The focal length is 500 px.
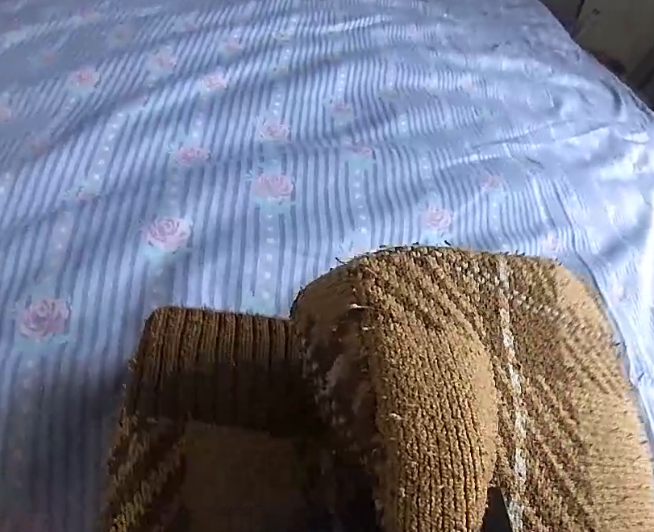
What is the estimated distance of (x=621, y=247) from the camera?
1.229ft

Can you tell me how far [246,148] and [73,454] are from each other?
0.662ft

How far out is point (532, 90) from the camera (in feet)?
2.020

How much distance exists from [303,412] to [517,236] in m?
0.229

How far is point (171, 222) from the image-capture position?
0.235 metres

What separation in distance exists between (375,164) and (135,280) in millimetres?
169

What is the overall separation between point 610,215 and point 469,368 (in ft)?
1.223

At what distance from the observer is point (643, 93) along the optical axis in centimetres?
191.0

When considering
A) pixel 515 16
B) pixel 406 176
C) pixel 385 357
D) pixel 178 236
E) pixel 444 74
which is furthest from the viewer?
pixel 515 16

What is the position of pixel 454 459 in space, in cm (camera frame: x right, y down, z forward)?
(2.7, 4.1, 9.8)

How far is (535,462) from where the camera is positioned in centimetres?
13.0

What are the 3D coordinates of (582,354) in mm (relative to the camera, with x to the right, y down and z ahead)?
(94, 31, 164)

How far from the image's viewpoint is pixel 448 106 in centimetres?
44.6

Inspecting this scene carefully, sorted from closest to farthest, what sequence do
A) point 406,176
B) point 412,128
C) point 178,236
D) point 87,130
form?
point 178,236 < point 87,130 < point 406,176 < point 412,128

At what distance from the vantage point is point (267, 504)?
0.131 m

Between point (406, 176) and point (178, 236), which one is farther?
point (406, 176)

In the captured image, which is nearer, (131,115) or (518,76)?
(131,115)

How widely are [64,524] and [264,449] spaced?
8.1 centimetres

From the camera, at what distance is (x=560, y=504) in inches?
4.86

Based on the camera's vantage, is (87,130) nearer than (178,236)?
No

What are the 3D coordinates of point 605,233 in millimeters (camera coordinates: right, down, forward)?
(233, -37, 378)

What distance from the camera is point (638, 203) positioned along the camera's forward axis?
47.5 cm

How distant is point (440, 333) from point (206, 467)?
0.259ft
